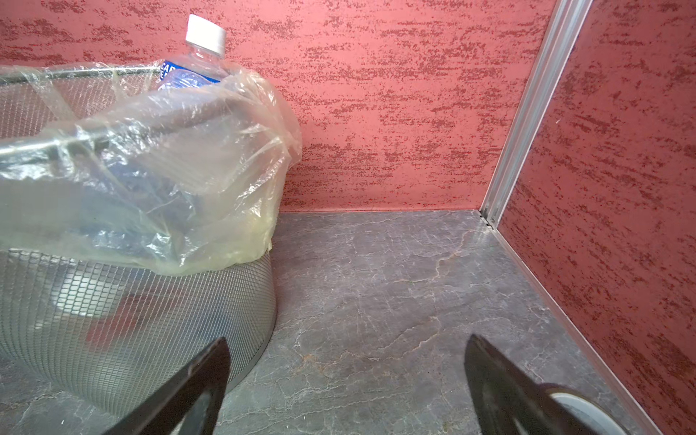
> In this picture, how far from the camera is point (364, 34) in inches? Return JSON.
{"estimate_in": 15.4}
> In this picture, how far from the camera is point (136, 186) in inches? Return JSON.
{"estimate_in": 4.5}
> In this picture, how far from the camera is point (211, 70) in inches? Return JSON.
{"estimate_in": 8.9}
